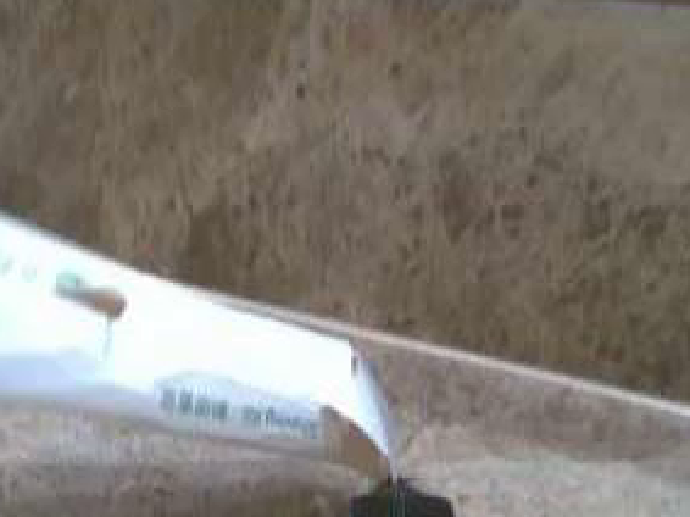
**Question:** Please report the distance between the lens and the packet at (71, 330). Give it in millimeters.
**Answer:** Approx. 234 millimeters.

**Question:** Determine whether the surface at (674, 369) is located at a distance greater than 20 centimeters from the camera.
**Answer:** Yes.

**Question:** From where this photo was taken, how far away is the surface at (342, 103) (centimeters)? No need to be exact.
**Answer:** Approx. 36 centimeters.

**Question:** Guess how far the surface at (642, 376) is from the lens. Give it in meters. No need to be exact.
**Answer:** Approx. 0.33 meters.

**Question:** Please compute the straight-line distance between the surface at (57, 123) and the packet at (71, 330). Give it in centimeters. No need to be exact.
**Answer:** Approx. 21 centimeters.

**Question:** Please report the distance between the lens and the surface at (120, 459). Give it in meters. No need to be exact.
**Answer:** Approx. 0.29 meters.

